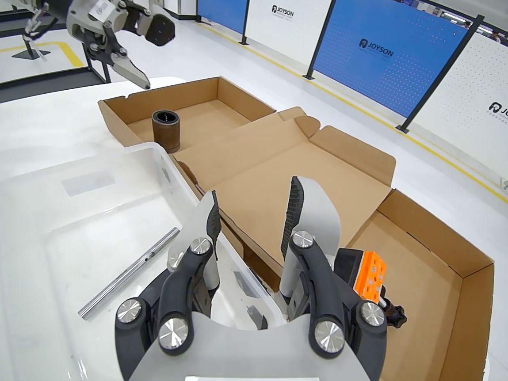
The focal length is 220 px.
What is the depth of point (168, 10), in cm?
367.8
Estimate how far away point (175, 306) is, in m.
0.067
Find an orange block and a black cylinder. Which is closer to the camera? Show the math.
Orange block: pixel (369, 279), depth ~ 24.2 cm
Black cylinder: pixel (165, 120), depth ~ 42.9 cm
Depths: 24.2 < 42.9
Closer to the camera: orange block
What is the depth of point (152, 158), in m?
0.323
